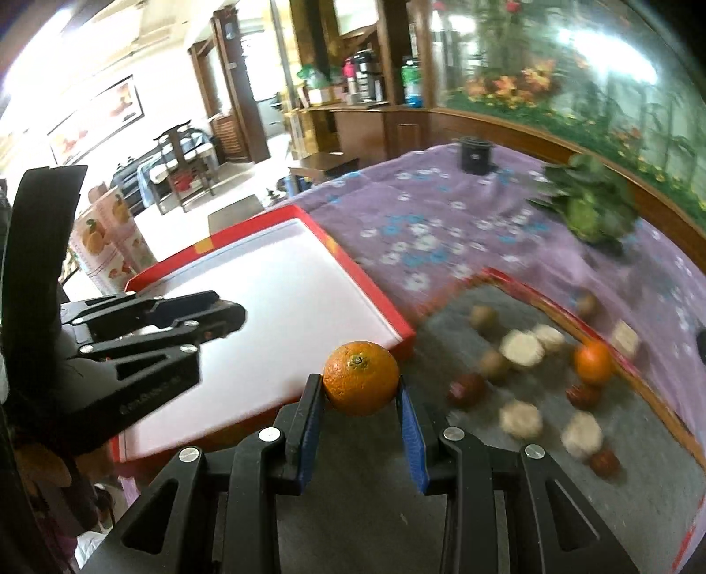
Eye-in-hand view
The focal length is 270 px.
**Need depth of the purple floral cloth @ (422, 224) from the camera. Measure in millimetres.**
320

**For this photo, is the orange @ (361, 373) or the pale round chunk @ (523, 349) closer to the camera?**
orange

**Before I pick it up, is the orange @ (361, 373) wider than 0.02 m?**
yes

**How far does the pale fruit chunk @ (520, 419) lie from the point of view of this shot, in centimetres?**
14.2

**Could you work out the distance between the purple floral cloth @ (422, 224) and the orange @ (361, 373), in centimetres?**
26.5

